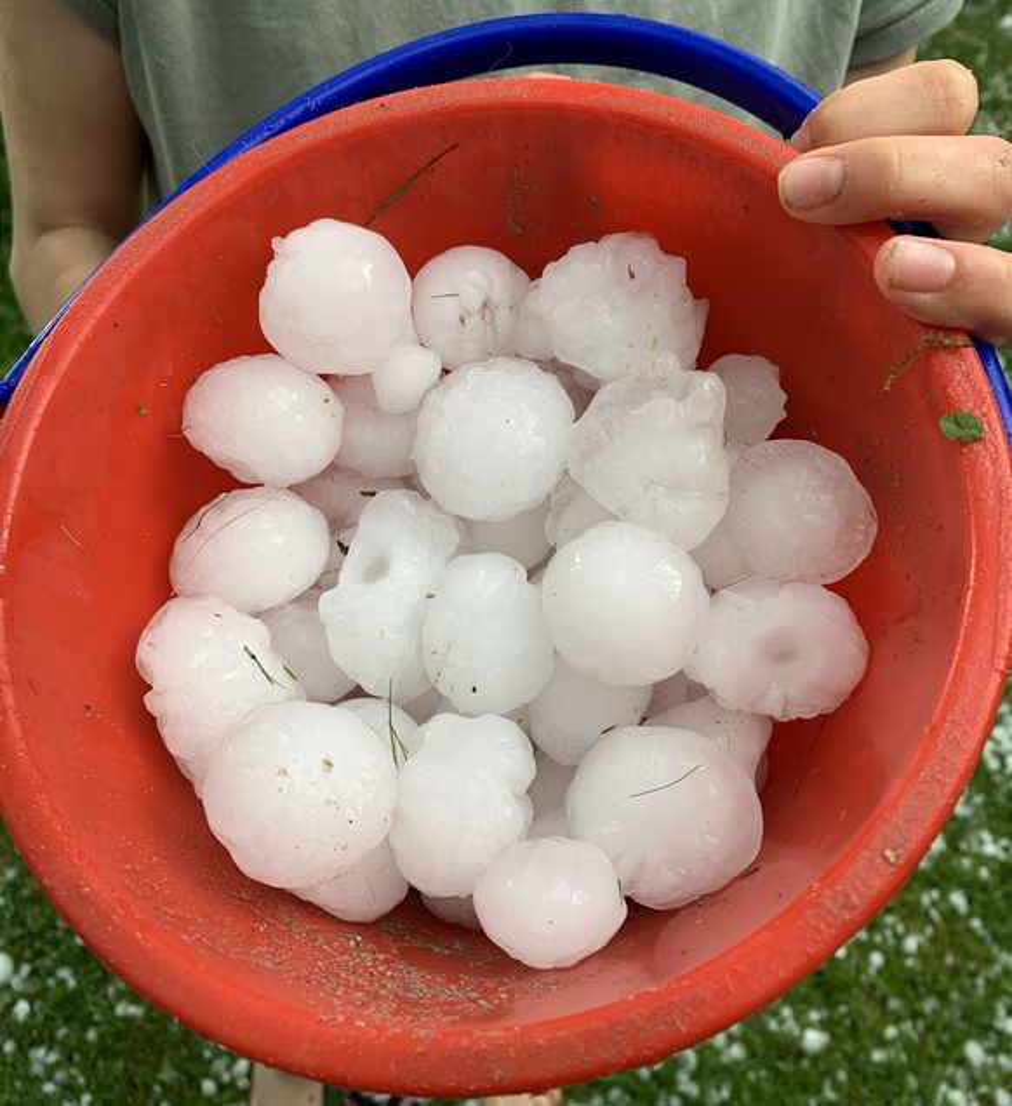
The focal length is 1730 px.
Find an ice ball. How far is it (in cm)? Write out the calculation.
Pixel: (666, 812)
Edges: (583, 760), (748, 865)
Span in the image = sqrt((748 - 583)^2 + (865 - 760)^2) = 196 px
Actual span ≈ 3.8 cm
Depth = focal length * actual span / span in the image = 1730 * 3.8 / 196 = 33.5 cm
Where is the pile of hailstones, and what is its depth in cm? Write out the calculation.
Pixel: (498, 590)
Edges: (487, 251), (513, 955)
Span in the image = sqrt((513 - 487)^2 + (955 - 251)^2) = 704 px
Actual span ≈ 14.5 cm
Depth = focal length * actual span / span in the image = 1730 * 14.5 / 704 = 35.6 cm
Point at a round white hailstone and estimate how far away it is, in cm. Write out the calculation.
Pixel: (388, 593)
Edges: (367, 691), (411, 493)
Span in the image = sqrt((411 - 367)^2 + (691 - 493)^2) = 203 px
Actual span ≈ 4.3 cm
Depth = focal length * actual span / span in the image = 1730 * 4.3 / 203 = 36.6 cm
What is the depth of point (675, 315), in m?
0.37
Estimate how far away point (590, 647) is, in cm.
34.3
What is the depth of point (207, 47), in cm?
42.0
